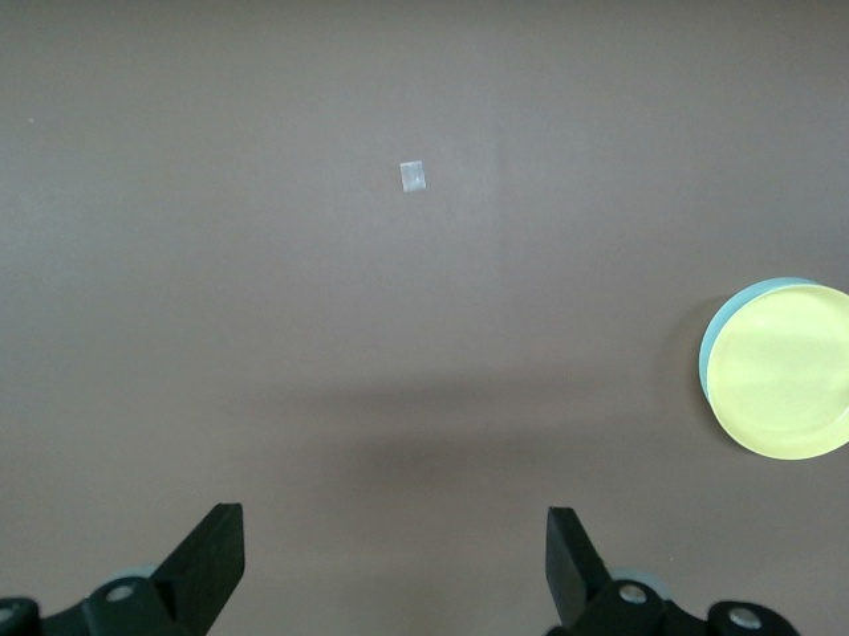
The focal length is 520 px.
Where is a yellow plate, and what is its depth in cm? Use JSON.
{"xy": [779, 354], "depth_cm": 55.2}
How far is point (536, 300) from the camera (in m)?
0.558
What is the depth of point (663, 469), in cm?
57.8
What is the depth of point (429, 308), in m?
0.562
